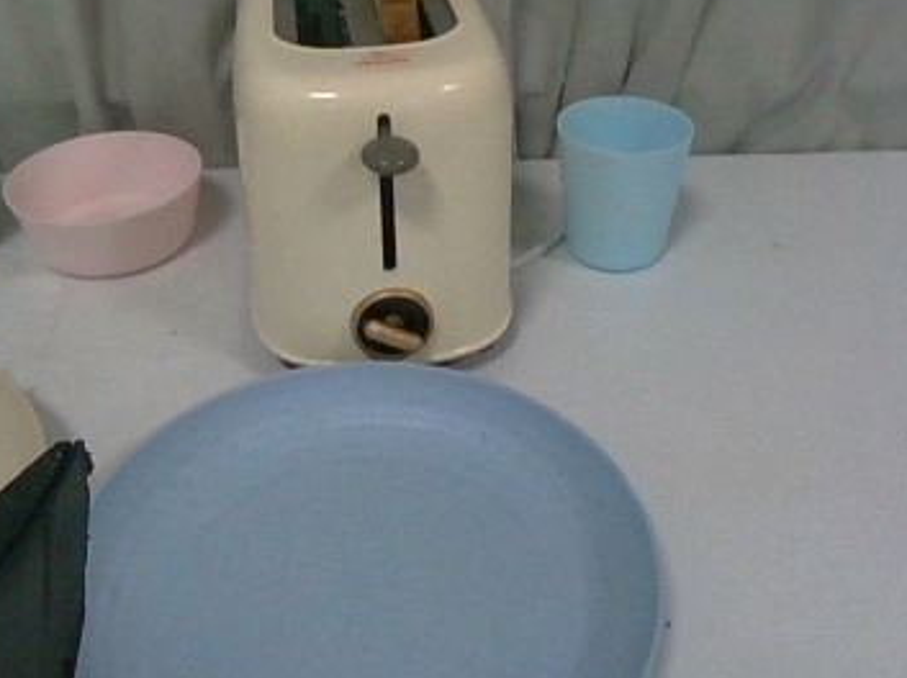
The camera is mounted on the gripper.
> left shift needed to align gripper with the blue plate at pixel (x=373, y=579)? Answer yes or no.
yes
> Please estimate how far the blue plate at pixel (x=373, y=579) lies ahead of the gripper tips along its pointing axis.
20.4cm
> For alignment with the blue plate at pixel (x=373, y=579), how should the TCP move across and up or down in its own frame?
left: 1.3cm / down: 25.8cm
